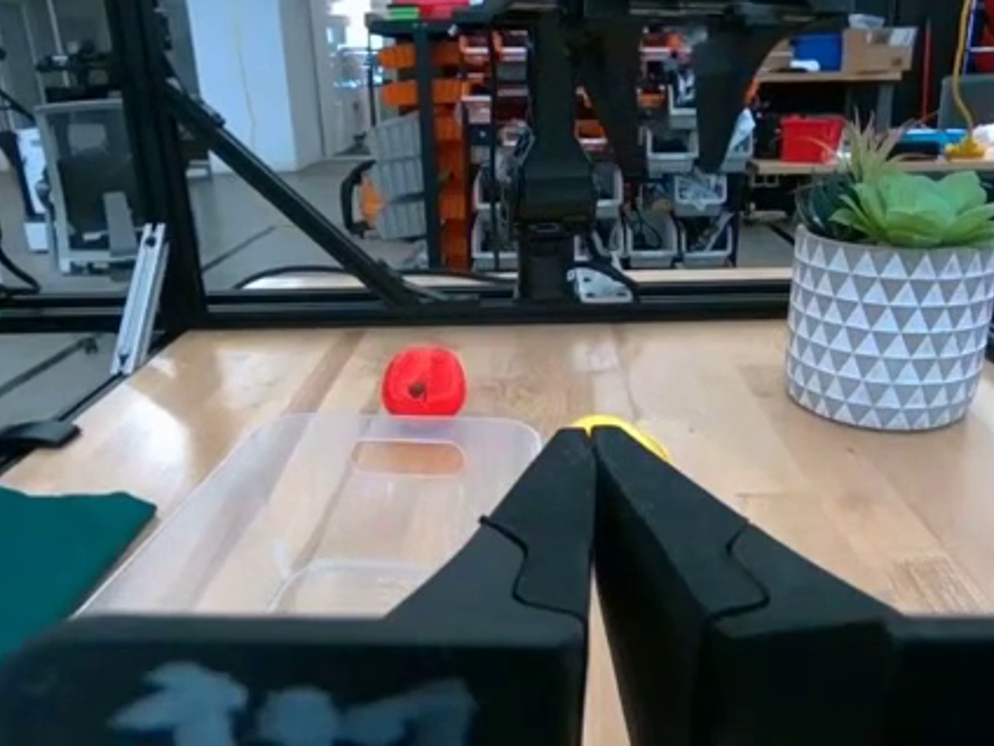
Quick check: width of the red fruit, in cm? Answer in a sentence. That'd be about 5.7 cm.
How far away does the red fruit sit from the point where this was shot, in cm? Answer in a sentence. The camera is 52.6 cm from the red fruit.
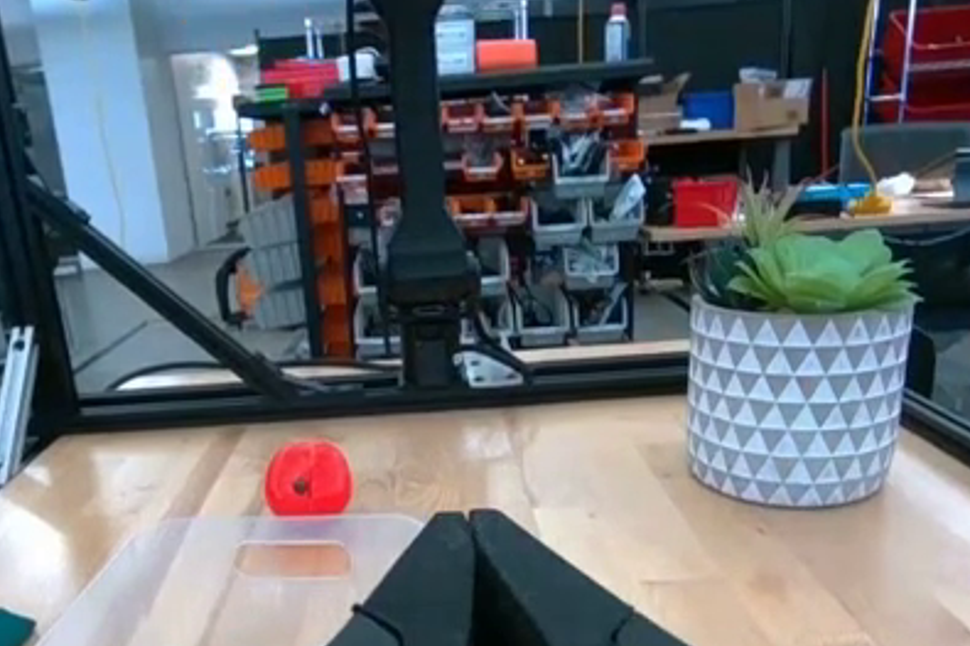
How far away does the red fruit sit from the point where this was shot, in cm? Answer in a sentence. The camera is 52.3 cm from the red fruit.
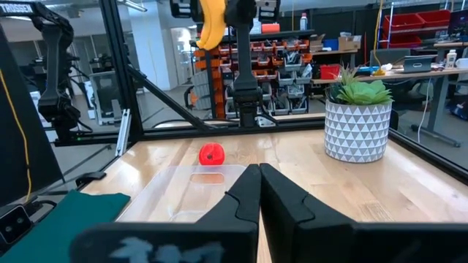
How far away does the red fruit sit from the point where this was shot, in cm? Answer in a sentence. The camera is 52.1 cm from the red fruit.
